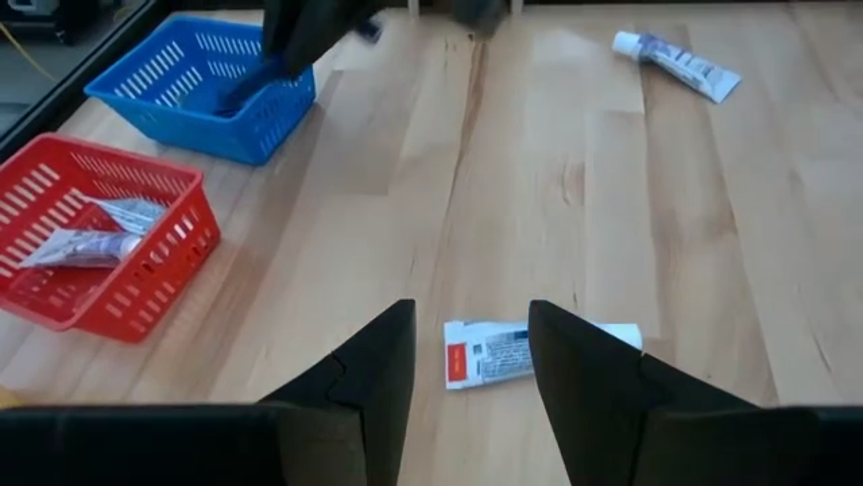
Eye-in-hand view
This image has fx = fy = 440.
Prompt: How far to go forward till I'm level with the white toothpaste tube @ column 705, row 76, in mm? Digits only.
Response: 274

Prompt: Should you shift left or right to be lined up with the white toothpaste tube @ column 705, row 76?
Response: right

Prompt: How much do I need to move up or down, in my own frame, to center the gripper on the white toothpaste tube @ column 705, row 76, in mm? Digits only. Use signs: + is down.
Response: -66

